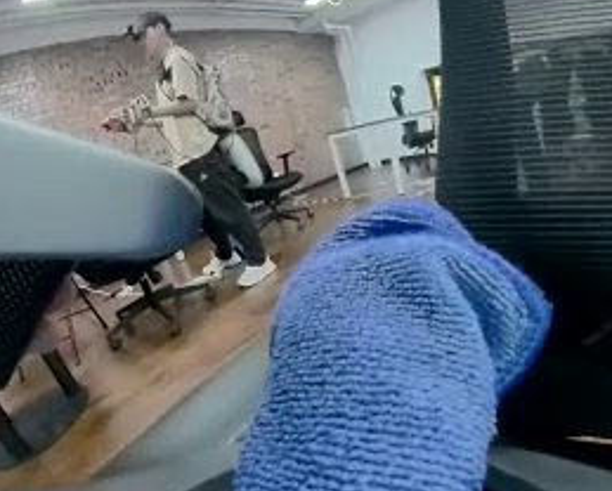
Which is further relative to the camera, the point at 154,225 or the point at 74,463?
the point at 74,463

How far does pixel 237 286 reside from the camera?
219.7 centimetres

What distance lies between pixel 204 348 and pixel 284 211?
2056mm

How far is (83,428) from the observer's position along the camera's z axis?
4.004 feet

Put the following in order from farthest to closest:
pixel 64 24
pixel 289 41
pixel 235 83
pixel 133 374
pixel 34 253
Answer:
pixel 289 41
pixel 235 83
pixel 64 24
pixel 133 374
pixel 34 253

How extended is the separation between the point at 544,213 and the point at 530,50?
0.093 m

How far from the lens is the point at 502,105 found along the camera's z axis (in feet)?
0.556

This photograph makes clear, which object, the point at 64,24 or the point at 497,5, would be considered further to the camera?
the point at 64,24

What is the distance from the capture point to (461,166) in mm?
182

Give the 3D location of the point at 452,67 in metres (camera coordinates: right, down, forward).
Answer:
(0.084, -0.107, 0.188)

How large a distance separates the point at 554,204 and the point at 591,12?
11.3 cm

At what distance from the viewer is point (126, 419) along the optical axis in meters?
1.206

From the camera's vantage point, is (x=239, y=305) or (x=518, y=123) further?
(x=239, y=305)

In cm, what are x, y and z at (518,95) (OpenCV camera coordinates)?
(11.2, -8.4, 16.4)

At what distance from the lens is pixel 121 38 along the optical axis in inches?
131.93

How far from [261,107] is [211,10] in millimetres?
1342

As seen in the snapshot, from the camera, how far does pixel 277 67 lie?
476.8 centimetres

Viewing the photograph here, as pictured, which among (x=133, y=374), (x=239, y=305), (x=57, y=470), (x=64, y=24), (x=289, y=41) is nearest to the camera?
(x=57, y=470)

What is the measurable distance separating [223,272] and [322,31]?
442.4cm

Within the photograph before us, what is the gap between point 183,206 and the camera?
0.328 ft

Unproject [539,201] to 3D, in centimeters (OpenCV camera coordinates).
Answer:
(11.8, -2.4, 15.8)

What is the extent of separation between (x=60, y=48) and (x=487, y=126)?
4.166m

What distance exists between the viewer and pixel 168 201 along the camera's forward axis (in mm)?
96
